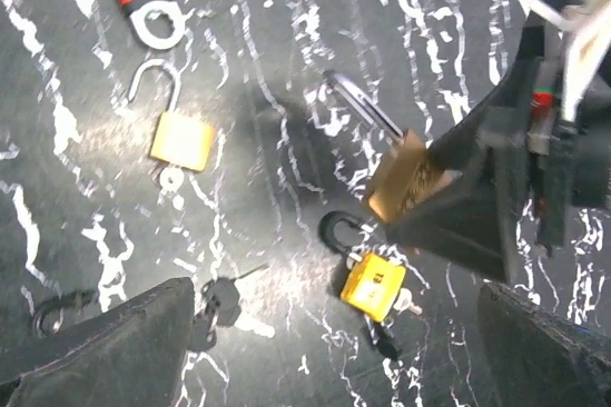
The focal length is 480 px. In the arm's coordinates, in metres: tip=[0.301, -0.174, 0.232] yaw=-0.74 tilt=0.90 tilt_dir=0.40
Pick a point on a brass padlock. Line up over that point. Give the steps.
Brass padlock: pixel (184, 140)
Going straight down, the gripper lands at: (195, 235)
Offset right in the image ≈ -0.008 m
Offset up in the image ≈ 0.066 m
Image right, in the arm's axes = (cos(yaw), sin(yaw)) = (cos(-0.74), sin(-0.74)) = (0.738, -0.674)
Image up, in the arm's axes = (-sin(yaw), cos(yaw)) = (0.674, 0.738)
Move = offset right · image right + offset up · image up = -0.008 · (0.738, -0.674) + 0.066 · (0.674, 0.738) = (0.039, 0.054) m
Target = tip + move = (0.301, -0.174) + (0.039, 0.054) = (0.340, -0.120) m
Distance to move = √(0.039² + 0.054²) = 0.067 m
Lined up before the move (within 0.02 m)? 0.067 ≥ 0.02, so no
